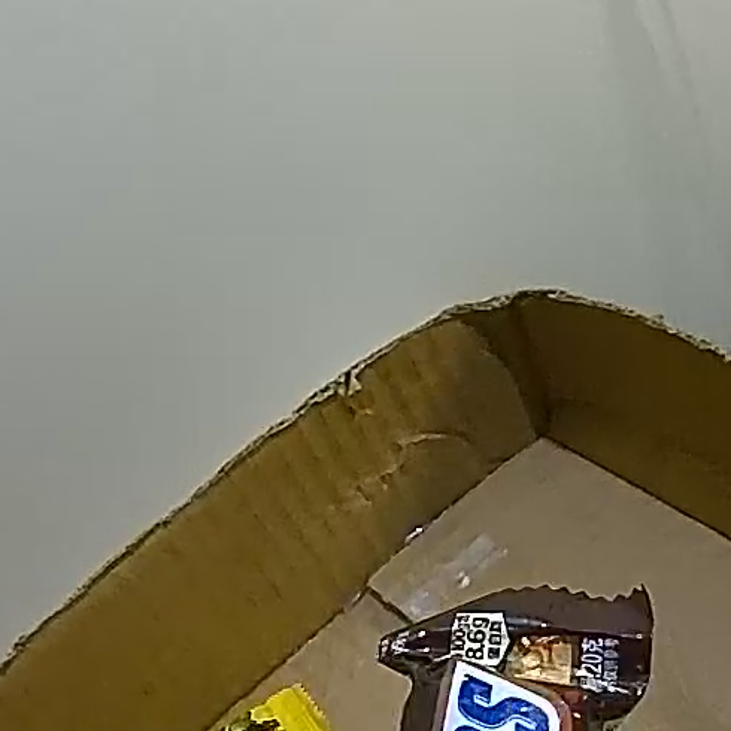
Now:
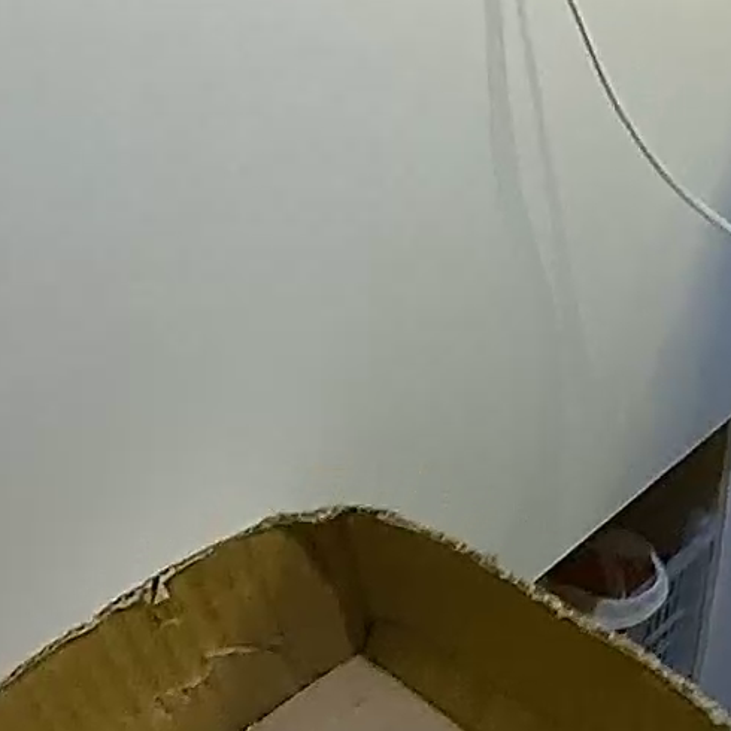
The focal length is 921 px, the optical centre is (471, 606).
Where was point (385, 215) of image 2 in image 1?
[514, 41]
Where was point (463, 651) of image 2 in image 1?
[639, 415]
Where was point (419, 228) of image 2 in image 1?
[548, 51]
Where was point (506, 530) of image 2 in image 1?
hidden
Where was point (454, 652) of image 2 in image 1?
[630, 418]
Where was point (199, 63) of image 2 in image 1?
out of view
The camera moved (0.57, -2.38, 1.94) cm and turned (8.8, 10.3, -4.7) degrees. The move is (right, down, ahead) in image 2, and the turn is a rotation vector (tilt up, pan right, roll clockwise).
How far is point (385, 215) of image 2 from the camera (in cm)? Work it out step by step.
Match in image 1: (514, 41)
Lens distortion: too large to triangulate
Depth ≈ 30.2 cm
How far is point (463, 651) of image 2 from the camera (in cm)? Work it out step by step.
Match in image 1: (639, 415)
Lens distortion: small
With the camera's turn undone = (639, 415) rotated by (-8.8, -10.3, 4.7) degrees = (479, 568)
Parallax in y = 568 - 651 = -83 px
Pixels from centre = 568 - 606 = -38 px
Depth = (focal length × move down - pixels from centre × move ahead) / parallax = (921 × (-2.38) - (-38) × 1.94) / (-83) = (-2191.98 - (-73.72)) / (-83) = -2118.26 / (-83) = 25.5 cm
